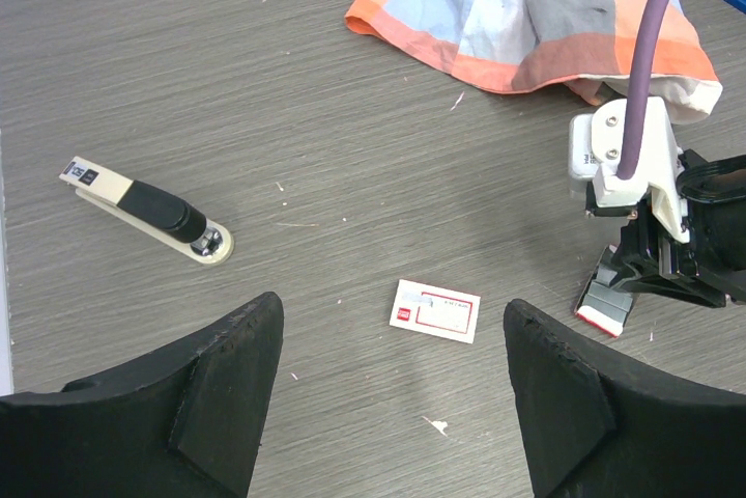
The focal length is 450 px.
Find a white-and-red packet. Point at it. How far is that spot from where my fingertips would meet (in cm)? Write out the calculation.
Where the fingertips would meet: pixel (390, 305), depth: about 14.9 cm
White-and-red packet: pixel (435, 311), depth: about 36.1 cm
Forward = object depth - fingertip depth = 36.1 - 14.9 = 21.2 cm
Right of the fingertips: about 3.3 cm
Down from the fingertips: about 3.0 cm
Distance = sqrt(forward^2 + right^2 + down^2) = sqrt(21.2^2 + 3.3^2 + 3.0^2) = 21.7 cm
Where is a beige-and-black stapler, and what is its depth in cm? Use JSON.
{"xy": [146, 206], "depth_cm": 32.8}
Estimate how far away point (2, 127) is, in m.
0.417
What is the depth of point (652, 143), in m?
0.210
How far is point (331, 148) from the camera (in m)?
0.413
